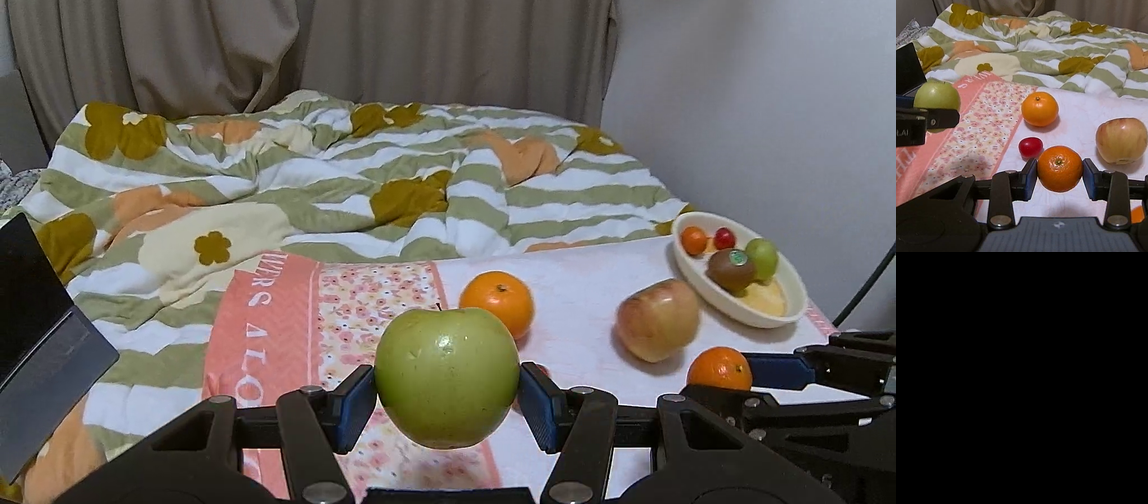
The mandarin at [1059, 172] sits 0.125 metres from the camera.
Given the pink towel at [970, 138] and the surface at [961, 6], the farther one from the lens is the surface at [961, 6].
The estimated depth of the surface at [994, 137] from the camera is 0.324 metres.
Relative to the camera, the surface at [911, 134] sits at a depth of 0.115 metres.
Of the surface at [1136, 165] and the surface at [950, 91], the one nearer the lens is the surface at [950, 91].
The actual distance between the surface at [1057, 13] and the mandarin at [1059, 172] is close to 1.356 metres.
